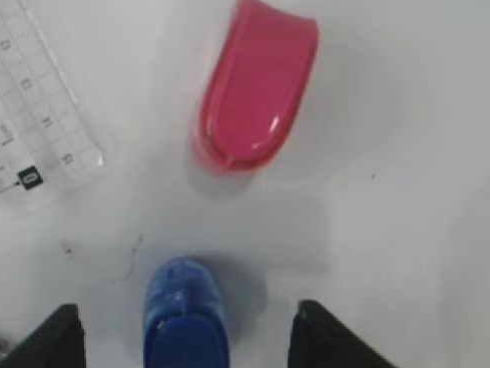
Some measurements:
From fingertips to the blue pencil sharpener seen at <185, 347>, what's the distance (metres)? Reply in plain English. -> Right now, the blue pencil sharpener seen at <185, 347> is 0.014 m from the gripper tips.
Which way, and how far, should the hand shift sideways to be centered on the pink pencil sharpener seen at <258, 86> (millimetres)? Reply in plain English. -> The side-to-side move that centers the gripper on the pink pencil sharpener seen at <258, 86> is 15 mm right.
